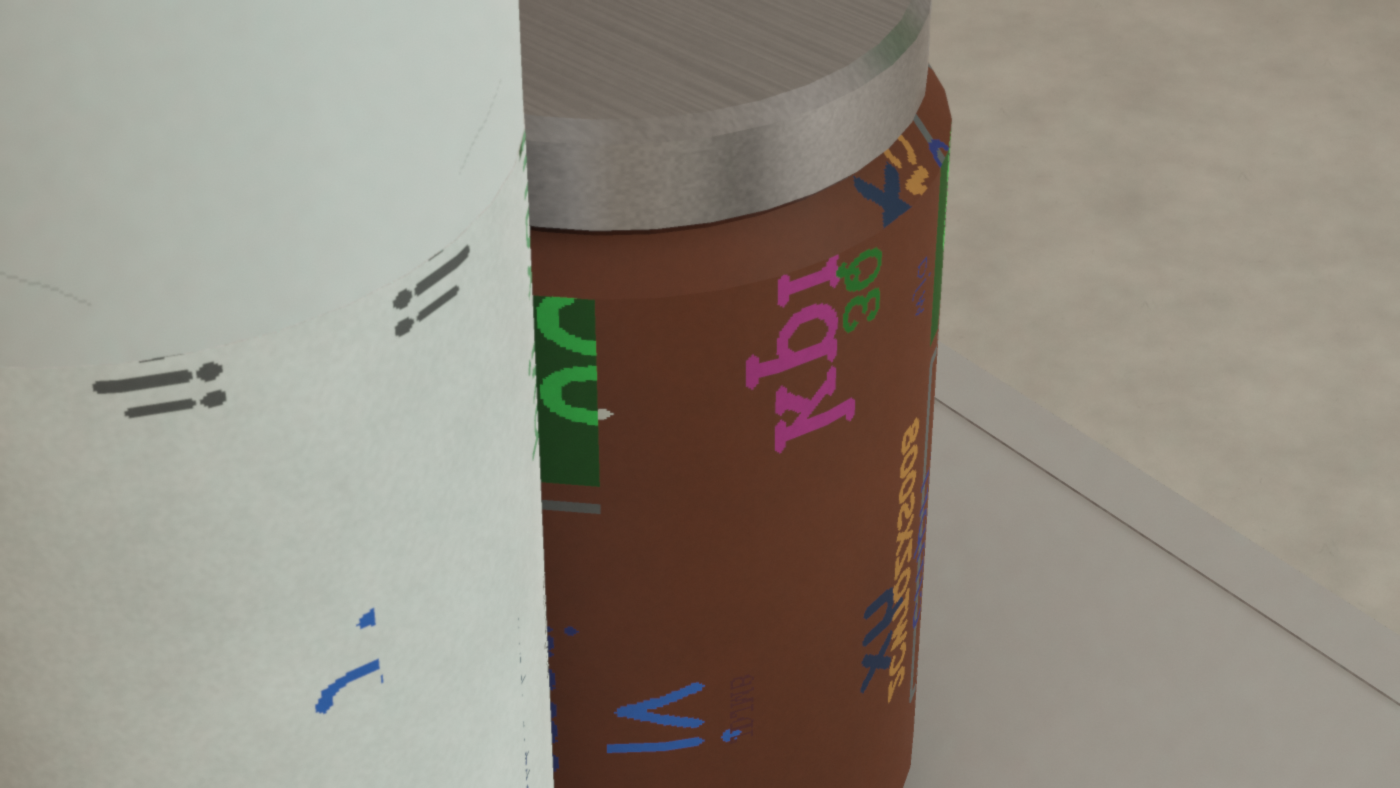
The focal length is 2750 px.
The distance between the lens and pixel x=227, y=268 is 9 inches.
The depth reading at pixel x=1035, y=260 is 62 inches.
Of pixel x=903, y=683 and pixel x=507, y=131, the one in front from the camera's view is pixel x=507, y=131.
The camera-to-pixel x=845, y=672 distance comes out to 14 inches.
